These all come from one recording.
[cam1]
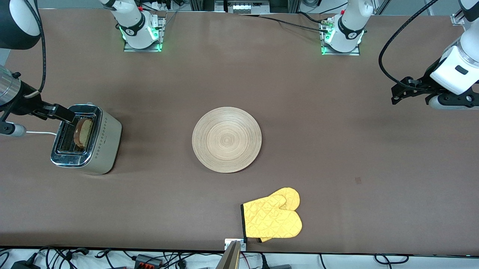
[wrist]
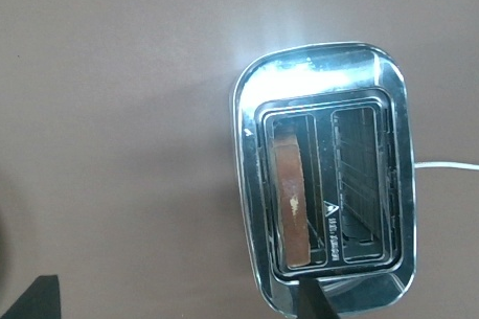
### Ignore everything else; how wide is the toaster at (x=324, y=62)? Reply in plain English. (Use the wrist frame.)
Width-wise, the toaster at (x=324, y=62) comes in at 0.157 metres.

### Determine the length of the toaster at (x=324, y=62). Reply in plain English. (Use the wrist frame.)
In real life, the toaster at (x=324, y=62) is about 0.248 metres long.

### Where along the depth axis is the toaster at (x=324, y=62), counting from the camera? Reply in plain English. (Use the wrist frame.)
The distance from the camera to the toaster at (x=324, y=62) is 0.347 metres.

